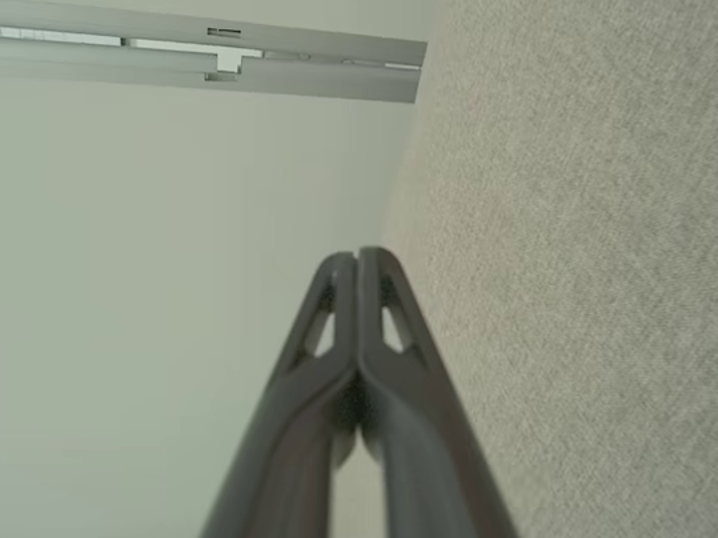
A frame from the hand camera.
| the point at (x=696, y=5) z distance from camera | 18 cm. |
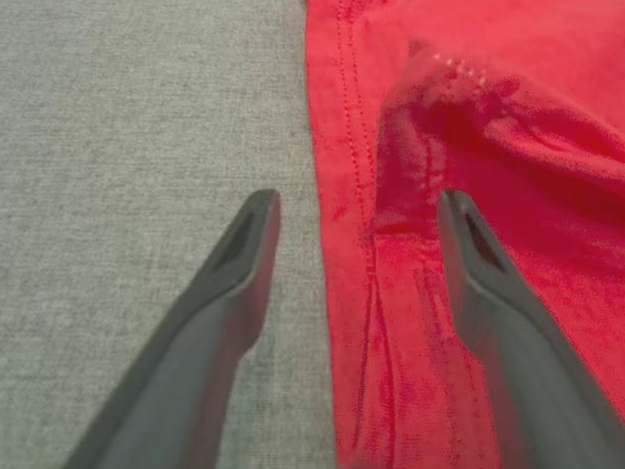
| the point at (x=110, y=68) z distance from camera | 18 cm. |
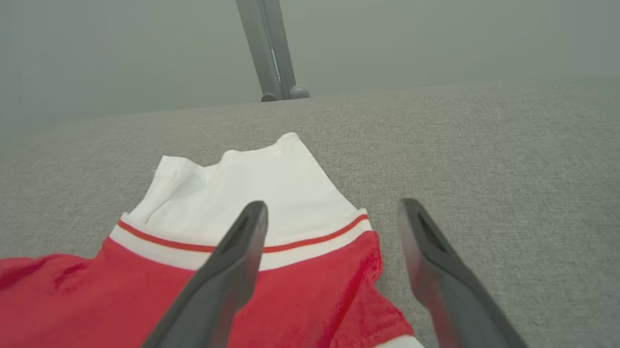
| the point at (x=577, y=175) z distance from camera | 21 cm. |
